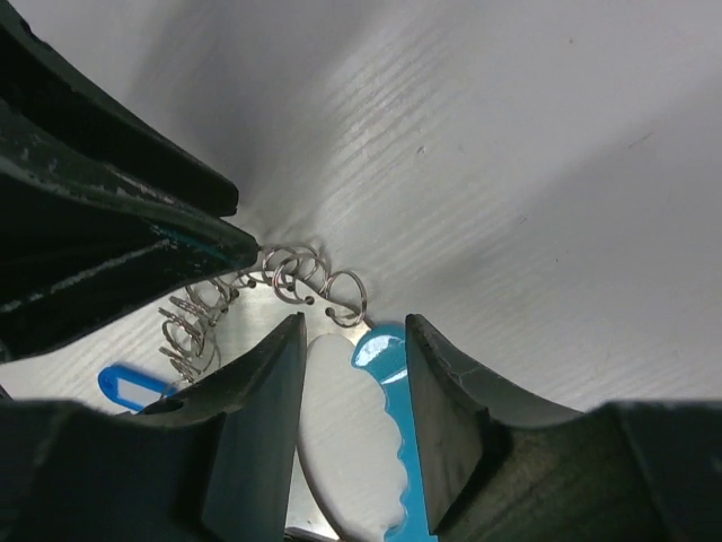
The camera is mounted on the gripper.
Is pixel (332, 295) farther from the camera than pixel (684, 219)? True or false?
true
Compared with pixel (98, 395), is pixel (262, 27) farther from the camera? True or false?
false
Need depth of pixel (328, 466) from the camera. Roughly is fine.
Somewhere near 205 millimeters.
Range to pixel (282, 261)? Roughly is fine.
Close to 179 millimeters.
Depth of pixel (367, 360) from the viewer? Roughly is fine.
About 185 millimeters.
